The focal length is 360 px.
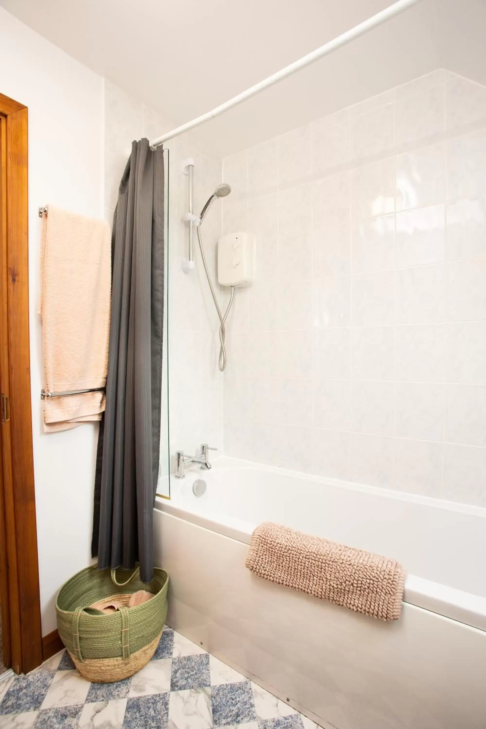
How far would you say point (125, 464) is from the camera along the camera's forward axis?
1.56 meters

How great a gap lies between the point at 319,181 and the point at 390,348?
0.97 m

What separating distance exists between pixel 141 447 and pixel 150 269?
753 millimetres

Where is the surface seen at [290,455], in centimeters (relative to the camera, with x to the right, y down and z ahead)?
(28, 52, 206)

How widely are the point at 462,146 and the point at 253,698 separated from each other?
2318 mm

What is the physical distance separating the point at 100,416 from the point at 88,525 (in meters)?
0.50

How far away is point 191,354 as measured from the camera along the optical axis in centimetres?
212

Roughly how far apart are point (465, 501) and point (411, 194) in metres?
1.40

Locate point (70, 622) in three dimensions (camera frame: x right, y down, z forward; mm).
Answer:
(-626, 939, 1302)

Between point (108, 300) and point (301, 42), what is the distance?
1.32m

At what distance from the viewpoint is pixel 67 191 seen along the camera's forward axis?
1.51m

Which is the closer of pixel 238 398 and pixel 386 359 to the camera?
pixel 386 359

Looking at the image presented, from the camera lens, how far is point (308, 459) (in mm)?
1989

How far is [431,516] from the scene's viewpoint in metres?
1.58

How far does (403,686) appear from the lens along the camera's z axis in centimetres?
100

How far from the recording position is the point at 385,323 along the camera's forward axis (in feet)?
5.70

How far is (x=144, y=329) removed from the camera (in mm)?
1499

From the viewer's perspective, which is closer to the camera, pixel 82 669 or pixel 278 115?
pixel 82 669

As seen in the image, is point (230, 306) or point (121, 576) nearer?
point (121, 576)

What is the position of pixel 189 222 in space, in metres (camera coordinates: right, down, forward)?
(-0.30, -0.79, 2.01)

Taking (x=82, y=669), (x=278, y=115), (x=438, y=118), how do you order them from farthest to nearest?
(x=278, y=115), (x=438, y=118), (x=82, y=669)

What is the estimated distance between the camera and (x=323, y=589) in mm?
1112

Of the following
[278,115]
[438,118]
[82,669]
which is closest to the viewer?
[82,669]
